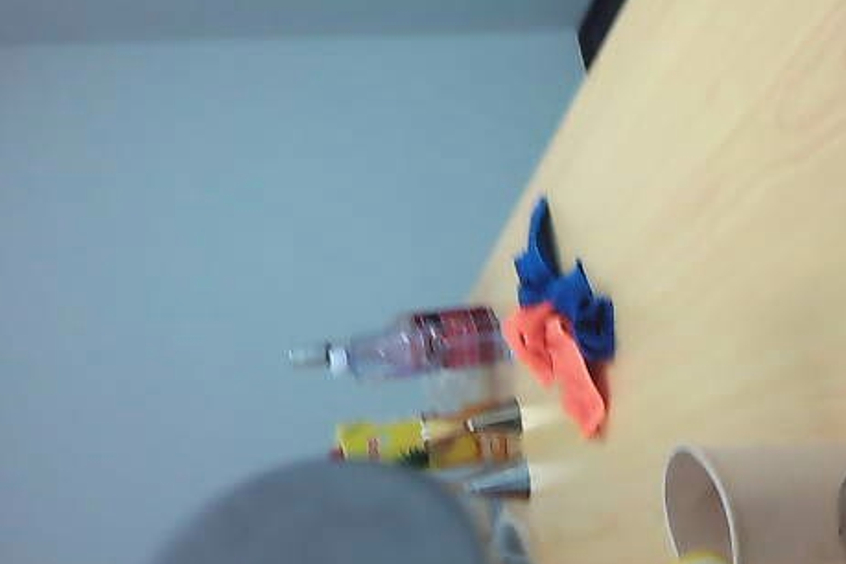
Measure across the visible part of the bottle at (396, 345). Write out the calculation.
Actual size ~ 7.0 cm
Endpoints: (394, 325), (401, 376)
Apparent size = sqrt((401 - 394)**2 + (376 - 325)**2) = 51 px
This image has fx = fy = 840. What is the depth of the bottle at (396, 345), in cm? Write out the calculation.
Distance from the camera = focal length * actual size / apparent size = 840 * 7.0 / 51 = 115.3 cm
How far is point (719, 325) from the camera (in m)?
0.56
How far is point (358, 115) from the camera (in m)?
2.27
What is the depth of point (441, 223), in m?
2.21
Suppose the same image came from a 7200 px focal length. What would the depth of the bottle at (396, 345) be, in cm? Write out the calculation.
Distance from the camera = focal length * actual size / apparent size = 7200 * 7.0 / 51 = 988.2 cm
